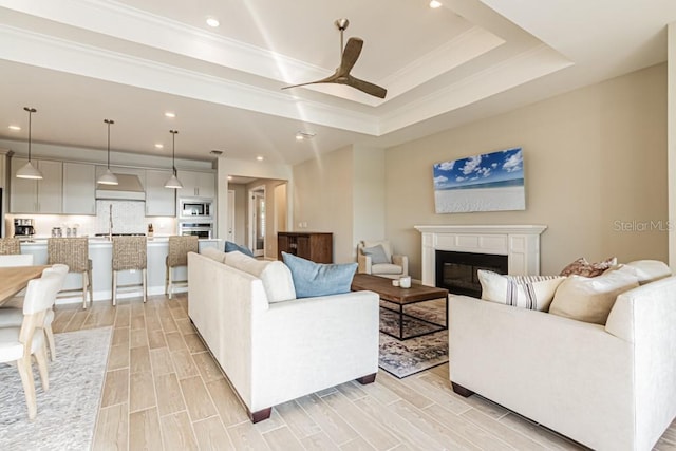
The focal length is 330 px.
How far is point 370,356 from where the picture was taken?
91.8 inches

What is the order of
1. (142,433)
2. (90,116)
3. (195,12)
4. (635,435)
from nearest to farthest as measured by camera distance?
(635,435) < (142,433) < (195,12) < (90,116)

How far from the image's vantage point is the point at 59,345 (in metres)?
3.07

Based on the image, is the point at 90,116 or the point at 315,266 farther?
the point at 90,116

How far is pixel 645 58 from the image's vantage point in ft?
10.2

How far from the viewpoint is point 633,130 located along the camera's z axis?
3.39 meters

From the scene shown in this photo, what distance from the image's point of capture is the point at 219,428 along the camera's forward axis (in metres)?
1.86

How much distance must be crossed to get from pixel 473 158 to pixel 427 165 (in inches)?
38.5

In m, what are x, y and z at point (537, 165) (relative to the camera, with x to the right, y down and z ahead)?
(2.53, -0.77, 4.19)

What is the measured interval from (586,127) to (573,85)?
499 mm

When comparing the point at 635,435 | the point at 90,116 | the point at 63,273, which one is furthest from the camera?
the point at 90,116

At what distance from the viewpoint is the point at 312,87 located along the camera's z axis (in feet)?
13.9

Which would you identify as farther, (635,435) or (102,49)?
(102,49)

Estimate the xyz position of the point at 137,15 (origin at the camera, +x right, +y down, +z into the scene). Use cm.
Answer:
(-186, -195, 306)

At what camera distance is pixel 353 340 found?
7.35 ft

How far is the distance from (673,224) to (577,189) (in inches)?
53.2

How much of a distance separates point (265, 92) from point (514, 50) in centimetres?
293

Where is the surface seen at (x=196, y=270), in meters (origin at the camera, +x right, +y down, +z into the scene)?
(-1.43, 0.46, 3.33)

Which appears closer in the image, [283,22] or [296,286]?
[296,286]

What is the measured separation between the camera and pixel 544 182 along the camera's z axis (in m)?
4.12

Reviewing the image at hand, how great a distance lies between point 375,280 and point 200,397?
7.65 feet

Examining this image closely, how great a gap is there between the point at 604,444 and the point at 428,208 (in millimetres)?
4325

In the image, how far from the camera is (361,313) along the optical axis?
2273 mm
